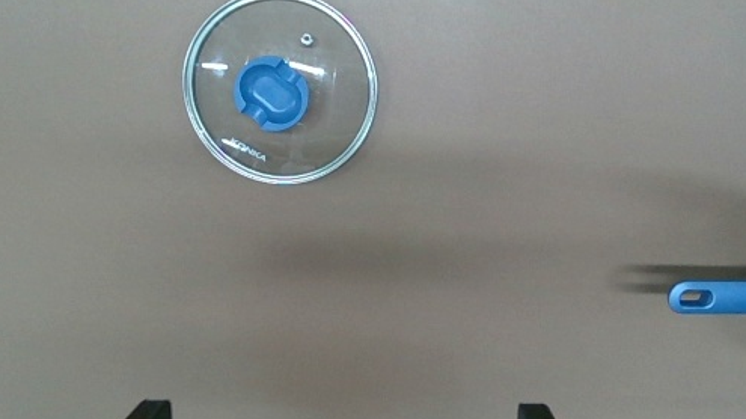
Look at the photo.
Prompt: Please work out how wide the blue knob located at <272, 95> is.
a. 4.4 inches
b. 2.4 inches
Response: b.

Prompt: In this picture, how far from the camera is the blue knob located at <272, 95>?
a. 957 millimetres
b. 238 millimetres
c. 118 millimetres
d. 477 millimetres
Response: d.

